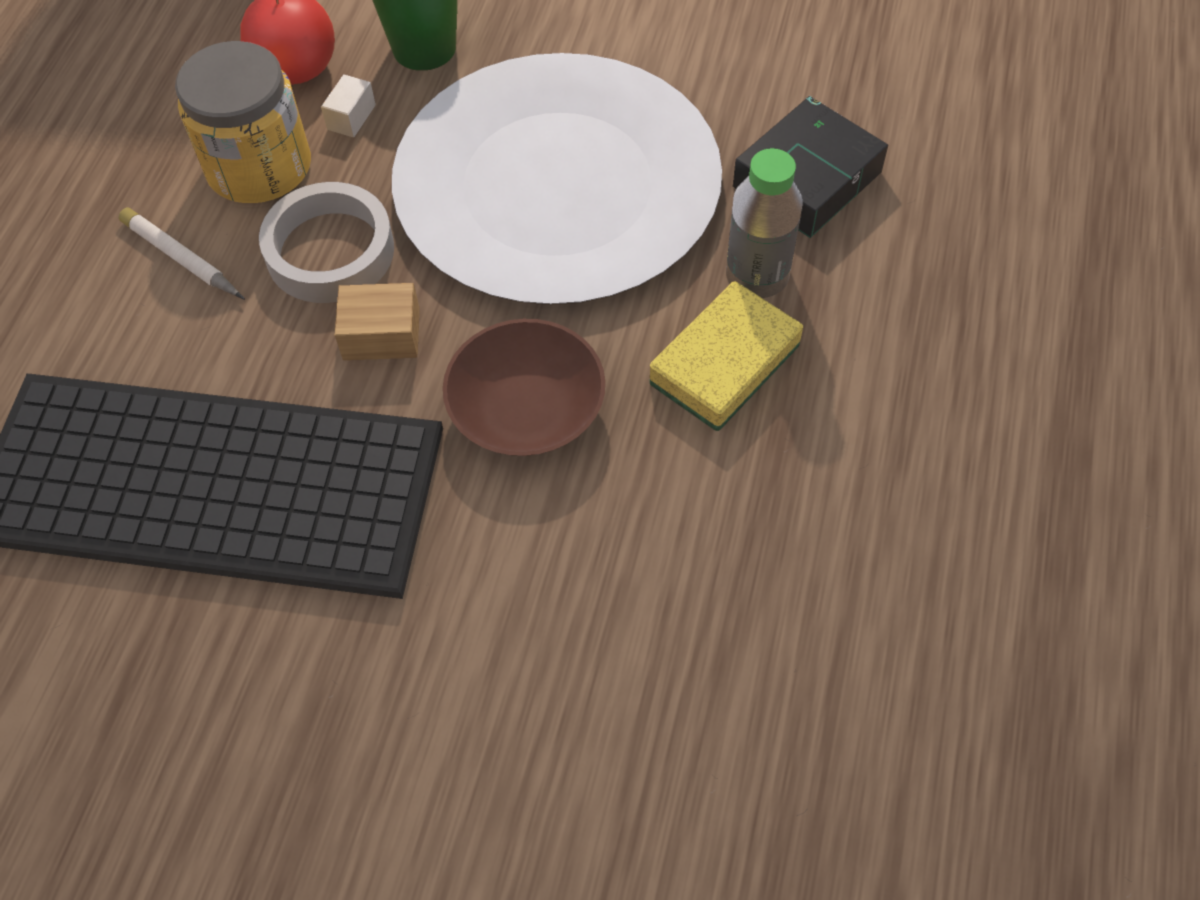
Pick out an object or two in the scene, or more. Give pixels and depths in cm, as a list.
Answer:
- bottle (764, 224): 88.7 cm

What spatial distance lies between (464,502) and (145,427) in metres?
0.23

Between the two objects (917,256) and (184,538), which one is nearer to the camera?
(184,538)

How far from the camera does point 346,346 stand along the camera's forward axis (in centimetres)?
91.9

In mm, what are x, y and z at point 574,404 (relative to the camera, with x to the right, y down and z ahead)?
(-18, -32, 905)

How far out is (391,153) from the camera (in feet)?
3.40

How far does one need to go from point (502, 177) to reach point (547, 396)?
0.682ft

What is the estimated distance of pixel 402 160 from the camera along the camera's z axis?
100.9 cm

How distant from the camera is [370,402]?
91.6 centimetres

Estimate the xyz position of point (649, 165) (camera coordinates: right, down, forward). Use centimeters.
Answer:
(3.9, -22.4, 101.9)

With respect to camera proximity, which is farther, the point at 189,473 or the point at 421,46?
the point at 421,46

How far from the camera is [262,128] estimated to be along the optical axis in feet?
3.10

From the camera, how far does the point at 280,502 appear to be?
858 mm

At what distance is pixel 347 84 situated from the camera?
1037mm

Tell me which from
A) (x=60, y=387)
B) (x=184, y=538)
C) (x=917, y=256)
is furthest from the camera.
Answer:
(x=917, y=256)

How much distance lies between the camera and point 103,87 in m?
1.08

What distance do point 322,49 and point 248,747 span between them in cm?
56.2

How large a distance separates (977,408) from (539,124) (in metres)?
0.41
